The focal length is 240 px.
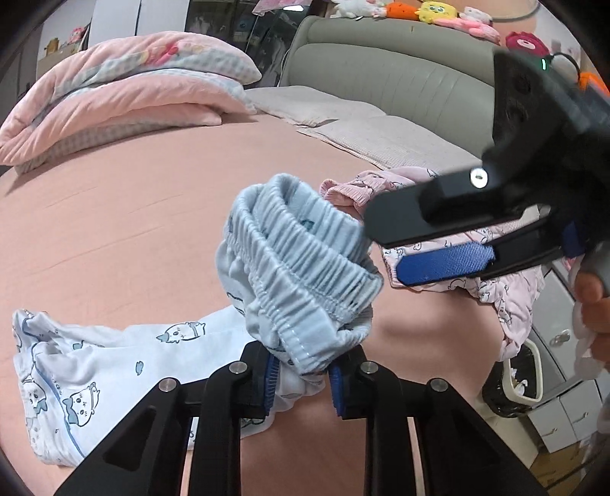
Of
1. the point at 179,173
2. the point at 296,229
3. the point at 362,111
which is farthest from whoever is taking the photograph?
the point at 362,111

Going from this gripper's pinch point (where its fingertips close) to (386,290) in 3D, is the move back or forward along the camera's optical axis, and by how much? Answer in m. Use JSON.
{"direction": "forward", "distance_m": 0.134}

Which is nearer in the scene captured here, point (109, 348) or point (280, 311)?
point (280, 311)

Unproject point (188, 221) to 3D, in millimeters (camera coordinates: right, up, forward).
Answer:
(-156, 53, 297)

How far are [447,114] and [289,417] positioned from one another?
1028mm

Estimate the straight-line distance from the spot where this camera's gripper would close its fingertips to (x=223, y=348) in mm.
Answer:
82

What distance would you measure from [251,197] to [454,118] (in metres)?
0.970

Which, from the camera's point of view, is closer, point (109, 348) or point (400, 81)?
point (109, 348)

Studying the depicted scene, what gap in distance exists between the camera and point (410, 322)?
236 millimetres

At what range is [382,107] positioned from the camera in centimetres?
87.1

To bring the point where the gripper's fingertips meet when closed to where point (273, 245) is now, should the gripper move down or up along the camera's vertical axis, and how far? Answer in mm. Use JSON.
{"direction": "up", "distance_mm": 40}

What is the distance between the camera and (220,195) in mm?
353

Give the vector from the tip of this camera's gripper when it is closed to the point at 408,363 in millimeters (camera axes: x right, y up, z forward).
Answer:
(106, -68, 71)

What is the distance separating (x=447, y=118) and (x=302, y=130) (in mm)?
579

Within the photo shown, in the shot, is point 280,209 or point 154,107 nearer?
point 280,209

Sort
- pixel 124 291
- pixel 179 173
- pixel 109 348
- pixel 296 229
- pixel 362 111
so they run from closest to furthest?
pixel 296 229 → pixel 109 348 → pixel 124 291 → pixel 179 173 → pixel 362 111

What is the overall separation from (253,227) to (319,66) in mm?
1480

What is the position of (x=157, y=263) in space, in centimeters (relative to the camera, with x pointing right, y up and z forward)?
(-16.7, -0.4, 23.7)

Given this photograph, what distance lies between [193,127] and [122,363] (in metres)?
0.728

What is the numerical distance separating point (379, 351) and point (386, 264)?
0.385ft

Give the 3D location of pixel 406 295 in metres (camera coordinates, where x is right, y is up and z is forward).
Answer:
(0.127, -0.043, 0.264)

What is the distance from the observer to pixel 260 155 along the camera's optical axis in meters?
0.487

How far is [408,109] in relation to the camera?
2.551 feet

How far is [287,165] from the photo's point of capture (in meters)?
0.465

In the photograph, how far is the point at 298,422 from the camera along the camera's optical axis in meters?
0.153

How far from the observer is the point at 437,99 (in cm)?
65.6

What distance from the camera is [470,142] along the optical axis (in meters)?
0.633
